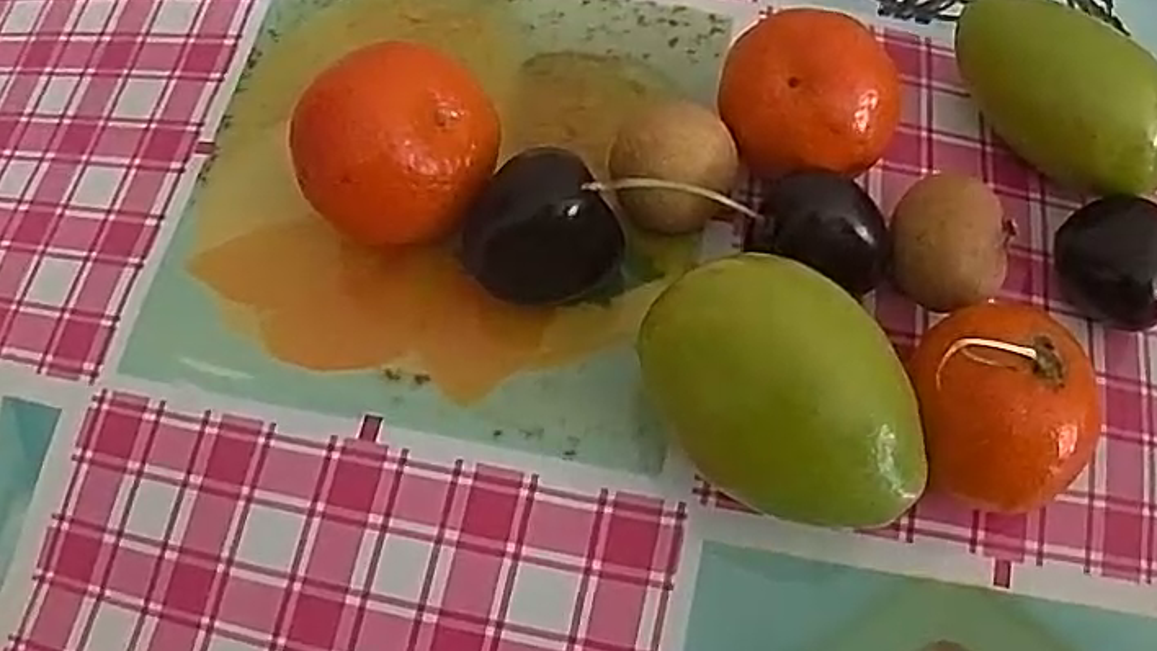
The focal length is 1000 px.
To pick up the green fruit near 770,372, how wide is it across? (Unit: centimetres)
about 5.3 centimetres

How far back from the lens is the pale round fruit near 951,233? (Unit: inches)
about 6.7 inches

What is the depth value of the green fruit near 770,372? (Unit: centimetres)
about 15.5 centimetres

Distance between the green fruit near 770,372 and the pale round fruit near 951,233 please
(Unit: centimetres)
about 5.2 centimetres

